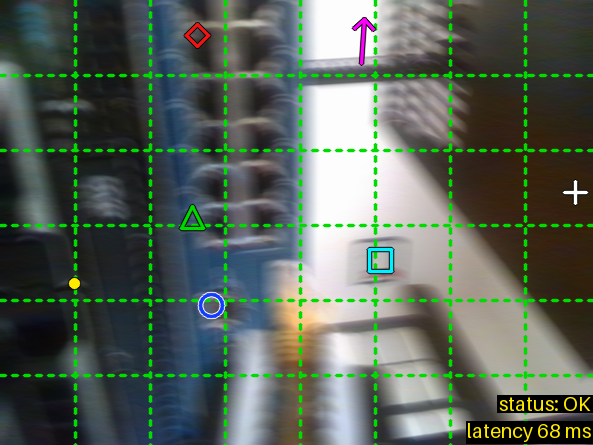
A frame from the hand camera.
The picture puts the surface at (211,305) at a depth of 20 cm.
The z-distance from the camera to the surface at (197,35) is 16 cm.
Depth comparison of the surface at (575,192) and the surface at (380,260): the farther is the surface at (380,260).
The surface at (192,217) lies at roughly 18 cm from the camera.
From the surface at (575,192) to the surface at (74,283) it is 24 cm.
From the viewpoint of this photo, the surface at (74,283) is 18 cm away.
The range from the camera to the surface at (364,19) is 248 cm.
